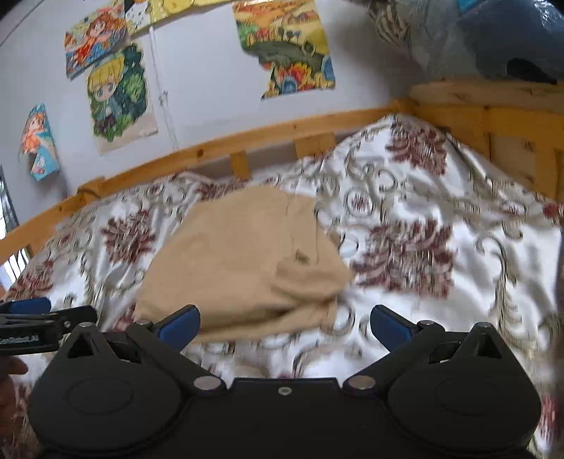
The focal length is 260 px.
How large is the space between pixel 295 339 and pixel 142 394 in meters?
0.239

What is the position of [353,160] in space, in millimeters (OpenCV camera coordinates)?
(158, -196, 580)

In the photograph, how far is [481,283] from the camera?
0.230 metres

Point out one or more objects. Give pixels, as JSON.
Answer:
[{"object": "garment", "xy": [243, 254]}]

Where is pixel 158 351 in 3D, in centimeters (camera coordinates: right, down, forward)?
(-3.8, 3.2, 6.8)

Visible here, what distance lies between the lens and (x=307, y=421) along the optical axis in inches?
1.75

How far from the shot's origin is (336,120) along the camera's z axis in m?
0.695

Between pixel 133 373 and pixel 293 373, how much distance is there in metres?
0.201

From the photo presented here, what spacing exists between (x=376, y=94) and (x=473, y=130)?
39.5 centimetres

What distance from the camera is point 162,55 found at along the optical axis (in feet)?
2.059

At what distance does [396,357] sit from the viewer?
0.066m

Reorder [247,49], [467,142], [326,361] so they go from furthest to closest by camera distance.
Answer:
1. [247,49]
2. [467,142]
3. [326,361]

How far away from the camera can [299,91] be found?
0.717 meters

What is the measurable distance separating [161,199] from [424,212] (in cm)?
62.6

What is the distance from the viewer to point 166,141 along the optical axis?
759mm

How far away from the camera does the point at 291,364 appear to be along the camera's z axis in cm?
23.8

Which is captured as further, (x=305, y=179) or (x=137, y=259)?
(x=305, y=179)

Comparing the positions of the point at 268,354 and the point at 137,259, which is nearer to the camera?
the point at 268,354
